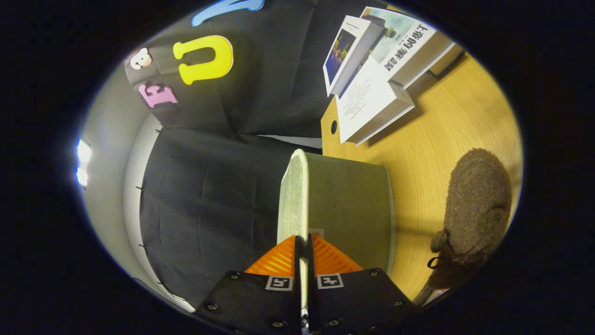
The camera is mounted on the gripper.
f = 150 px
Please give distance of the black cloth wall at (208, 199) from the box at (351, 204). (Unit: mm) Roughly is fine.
944
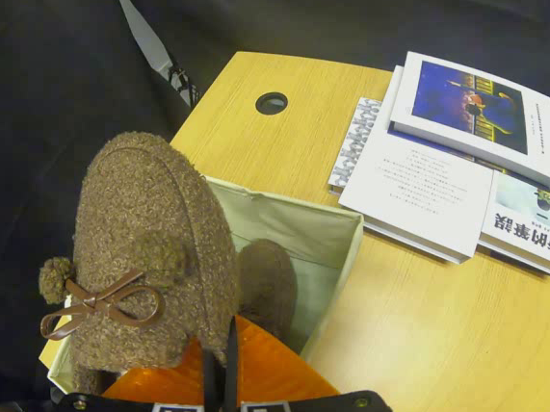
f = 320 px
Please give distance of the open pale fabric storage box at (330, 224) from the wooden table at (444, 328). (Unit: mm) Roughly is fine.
234
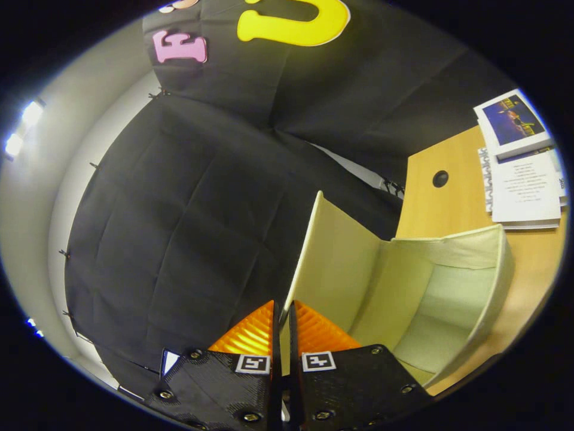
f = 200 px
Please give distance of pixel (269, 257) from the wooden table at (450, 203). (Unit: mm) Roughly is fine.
690
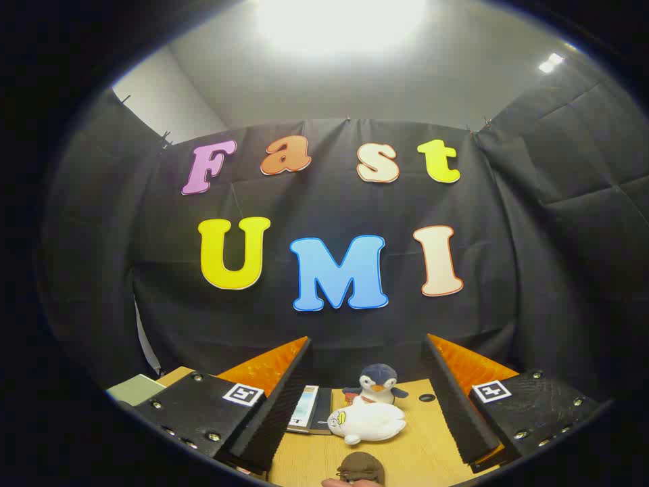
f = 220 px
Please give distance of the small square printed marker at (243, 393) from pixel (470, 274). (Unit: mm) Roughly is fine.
886
